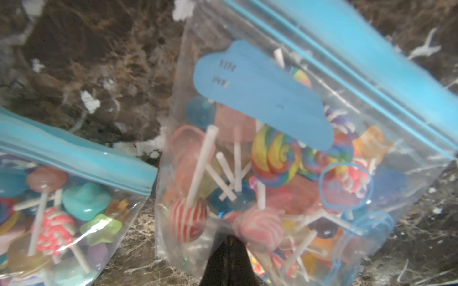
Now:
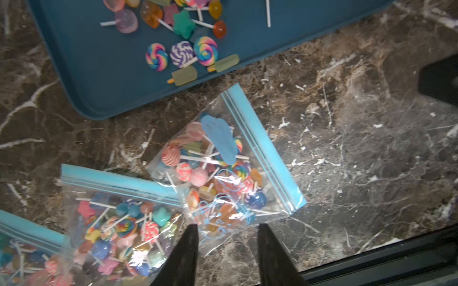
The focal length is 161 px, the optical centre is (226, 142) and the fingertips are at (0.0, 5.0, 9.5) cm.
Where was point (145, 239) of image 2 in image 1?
[41, 247]
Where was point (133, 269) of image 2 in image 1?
out of view
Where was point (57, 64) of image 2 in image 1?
out of view
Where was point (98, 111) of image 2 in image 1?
out of view
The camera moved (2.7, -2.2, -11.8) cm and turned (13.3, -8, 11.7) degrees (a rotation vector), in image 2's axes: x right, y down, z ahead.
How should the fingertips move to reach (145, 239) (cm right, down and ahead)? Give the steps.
Match in image 1: (41, 247)
Lens distortion: small
Without the rotation = (41, 247) rotated by (-13.3, 8, -11.7) degrees = (83, 328)
Disparity in y = 328 - 239 = 89 px
Pixels from centre = 328 - 142 = 186 px
Depth = (focal length × move down - pixels from centre × move ahead) / disparity = (161 × (-2.2) - 186 × (-11.8)) / 89 = (-354.2 - (-2194.8)) / 89 = 1840.6 / 89 = 20.7 cm
Right of the camera ≈ -10.4 cm
Down from the camera ≈ 11.7 cm
Offset = (right, down, depth) - fingertips = (-10.4, 11.7, 20.7) - (0.0, 5.0, 9.5) = (-10.4, 6.7, 11.2) cm
If I closed now, would that point be between the fingertips? no
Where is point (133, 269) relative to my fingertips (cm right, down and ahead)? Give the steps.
Match in image 1: out of view, so can't triangulate
Depth by eye ≈ 20.4 cm
Right of the camera ≈ -11.9 cm
Down from the camera ≈ 15.2 cm
Offset = (right, down, depth) - fingertips = (-11.9, 15.2, 20.4) - (0.0, 5.0, 9.5) = (-11.9, 10.2, 10.9) cm
If I closed now, would that point be between the fingertips? no
